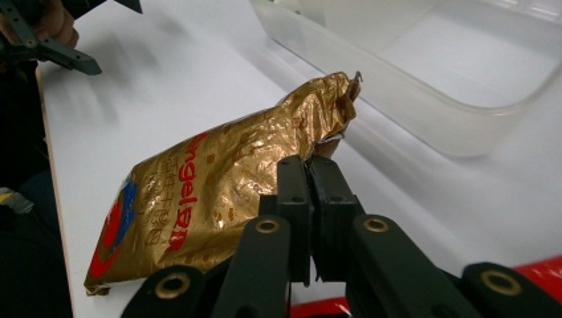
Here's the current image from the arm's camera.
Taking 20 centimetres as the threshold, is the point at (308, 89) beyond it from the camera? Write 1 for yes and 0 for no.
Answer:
0
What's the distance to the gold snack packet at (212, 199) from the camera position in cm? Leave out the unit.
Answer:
11.7
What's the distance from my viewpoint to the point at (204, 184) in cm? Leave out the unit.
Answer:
12.6
